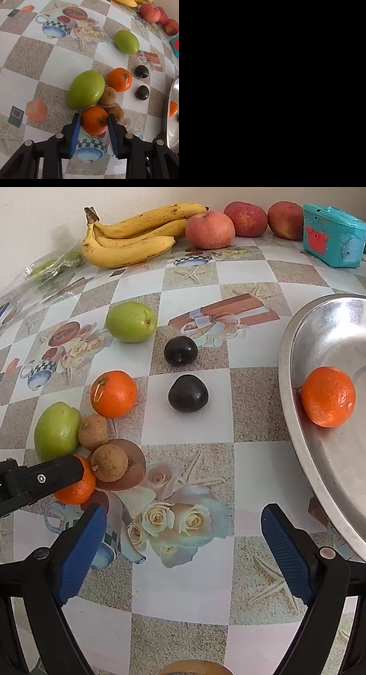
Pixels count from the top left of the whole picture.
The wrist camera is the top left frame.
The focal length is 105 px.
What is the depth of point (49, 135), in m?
0.118
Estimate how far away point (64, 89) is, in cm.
13.8
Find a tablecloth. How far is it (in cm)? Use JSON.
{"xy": [6, 64], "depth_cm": 11.2}
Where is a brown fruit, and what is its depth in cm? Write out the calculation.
Position in the image: (108, 96)
Endpoints: (104, 106), (113, 88)
Apparent size = sqrt((113 - 104)^2 + (106 - 88)^2) = 20 px
Physical size ≈ 2.7 cm
Distance from the camera = focal length * physical size / apparent size = 105 * 2.7 / 20 = 14.2 cm
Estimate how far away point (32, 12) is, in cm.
13.8
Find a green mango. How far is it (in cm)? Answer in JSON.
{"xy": [86, 89], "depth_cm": 11.5}
